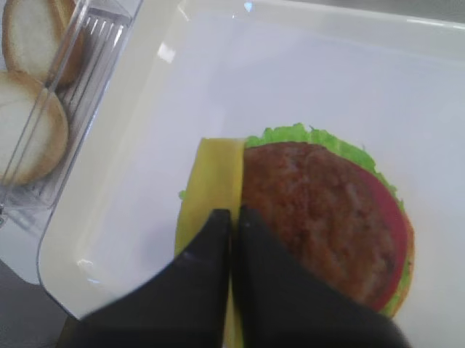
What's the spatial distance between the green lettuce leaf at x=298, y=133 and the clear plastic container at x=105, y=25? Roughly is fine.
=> ~22 cm
